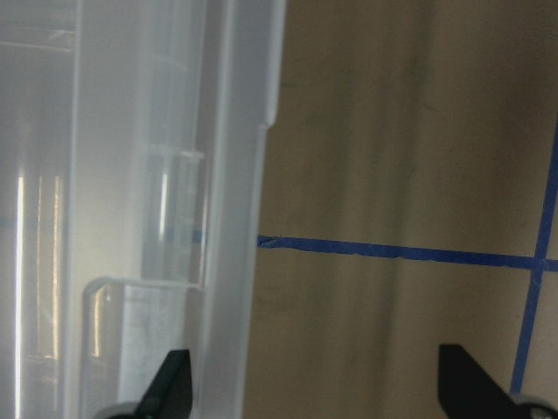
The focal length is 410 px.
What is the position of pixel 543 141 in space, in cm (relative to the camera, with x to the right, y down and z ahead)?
(20.6, -5.3, 31.5)

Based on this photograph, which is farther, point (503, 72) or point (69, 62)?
point (503, 72)

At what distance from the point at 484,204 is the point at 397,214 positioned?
0.070m

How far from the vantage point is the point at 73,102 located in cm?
29.1

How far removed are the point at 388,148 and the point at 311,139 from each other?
6.0 cm

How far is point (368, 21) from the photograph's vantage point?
0.299 meters

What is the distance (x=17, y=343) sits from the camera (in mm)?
319

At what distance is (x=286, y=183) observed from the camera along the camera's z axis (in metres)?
0.312

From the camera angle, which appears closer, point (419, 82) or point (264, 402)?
point (419, 82)

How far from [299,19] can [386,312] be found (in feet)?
0.770

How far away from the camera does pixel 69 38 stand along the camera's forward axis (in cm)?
28.2

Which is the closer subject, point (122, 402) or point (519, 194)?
point (122, 402)

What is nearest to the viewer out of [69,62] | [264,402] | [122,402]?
[122,402]

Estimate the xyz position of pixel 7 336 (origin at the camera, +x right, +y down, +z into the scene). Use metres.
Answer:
(-0.212, 0.100, 0.318)

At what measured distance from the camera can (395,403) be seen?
340 millimetres

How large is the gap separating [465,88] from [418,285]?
15.7 cm

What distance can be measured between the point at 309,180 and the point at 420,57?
0.123m

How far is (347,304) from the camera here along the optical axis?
0.327 meters

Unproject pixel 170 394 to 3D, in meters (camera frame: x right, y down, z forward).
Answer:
(-0.032, 0.055, 0.120)

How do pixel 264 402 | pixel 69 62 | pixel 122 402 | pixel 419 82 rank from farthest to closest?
pixel 264 402 > pixel 419 82 > pixel 69 62 > pixel 122 402

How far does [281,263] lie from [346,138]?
109 millimetres

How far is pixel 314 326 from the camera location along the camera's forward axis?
328mm

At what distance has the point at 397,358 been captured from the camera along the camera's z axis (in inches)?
13.17
